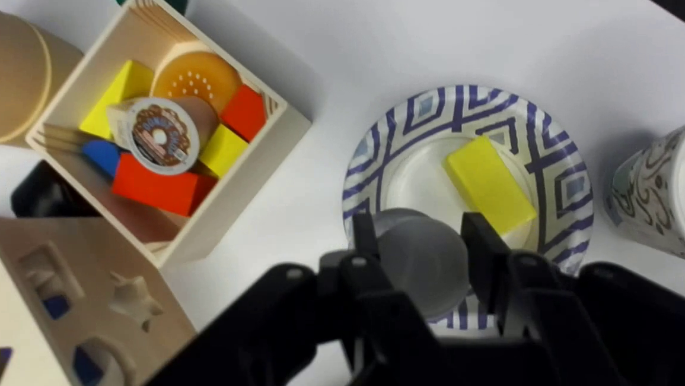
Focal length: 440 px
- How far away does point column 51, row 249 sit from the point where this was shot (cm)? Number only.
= 24
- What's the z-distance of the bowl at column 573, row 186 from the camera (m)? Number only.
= 0.26
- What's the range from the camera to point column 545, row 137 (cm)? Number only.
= 27
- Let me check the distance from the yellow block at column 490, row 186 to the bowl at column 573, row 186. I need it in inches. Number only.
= 2
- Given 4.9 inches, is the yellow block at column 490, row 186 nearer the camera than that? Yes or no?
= No
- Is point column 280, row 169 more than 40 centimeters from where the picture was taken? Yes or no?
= No
